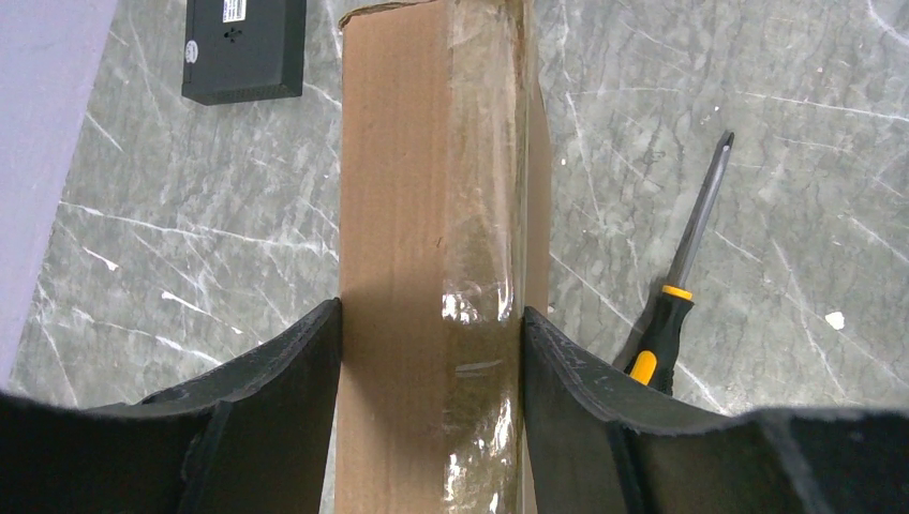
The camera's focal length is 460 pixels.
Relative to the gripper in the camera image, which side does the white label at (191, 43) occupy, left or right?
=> left
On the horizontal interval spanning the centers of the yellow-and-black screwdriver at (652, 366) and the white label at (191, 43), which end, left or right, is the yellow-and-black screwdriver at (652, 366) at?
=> right
